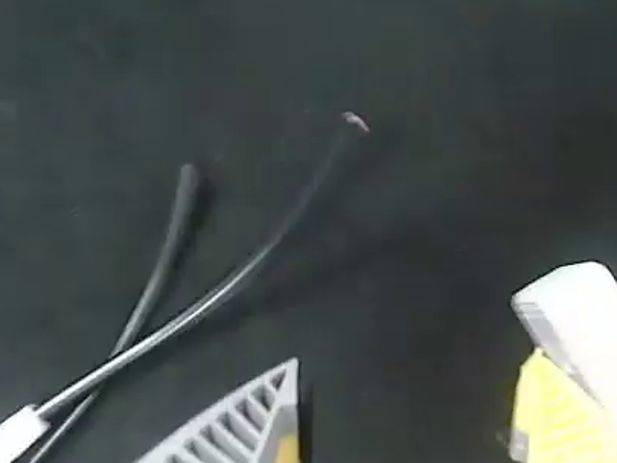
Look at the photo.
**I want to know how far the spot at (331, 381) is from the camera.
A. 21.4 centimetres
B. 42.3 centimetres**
A

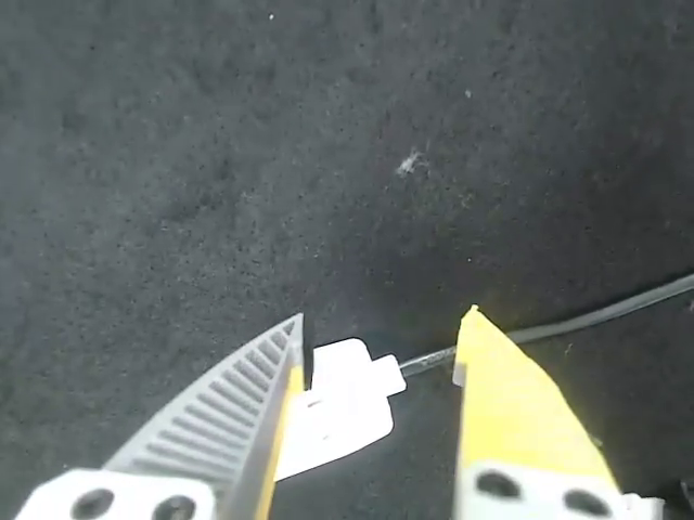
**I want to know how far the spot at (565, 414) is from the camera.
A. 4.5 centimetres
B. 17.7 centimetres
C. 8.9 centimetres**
C

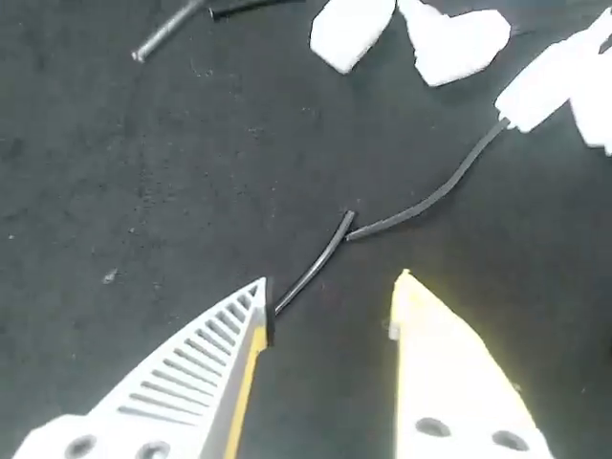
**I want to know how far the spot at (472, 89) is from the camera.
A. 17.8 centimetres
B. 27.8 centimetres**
B

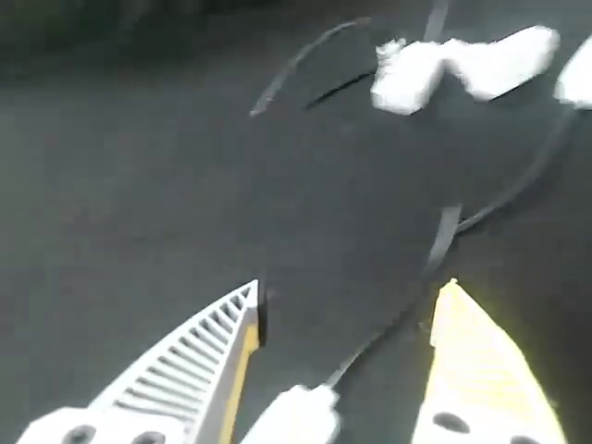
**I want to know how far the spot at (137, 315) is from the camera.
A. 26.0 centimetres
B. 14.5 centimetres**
A

